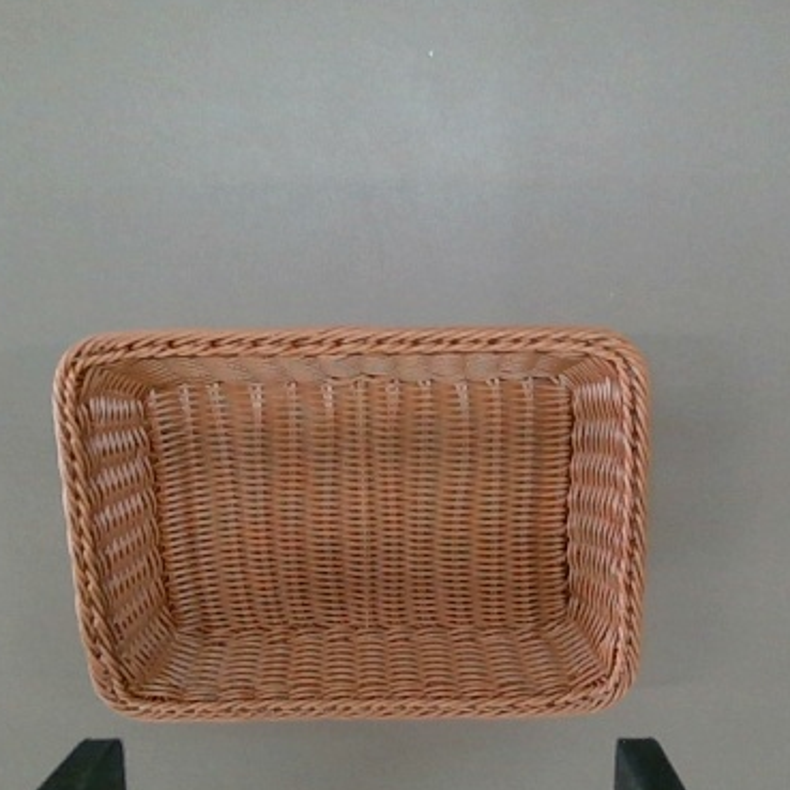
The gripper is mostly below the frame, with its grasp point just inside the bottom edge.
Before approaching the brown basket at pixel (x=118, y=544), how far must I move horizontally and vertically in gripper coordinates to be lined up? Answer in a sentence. In gripper coordinates, pointing the fingers straight at the brown basket at pixel (x=118, y=544) calls for a shift of 18.1 centimeters to the left and 3.2 centimeters down.
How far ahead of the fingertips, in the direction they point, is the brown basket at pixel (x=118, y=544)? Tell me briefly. About 35.0 centimeters along the axis.
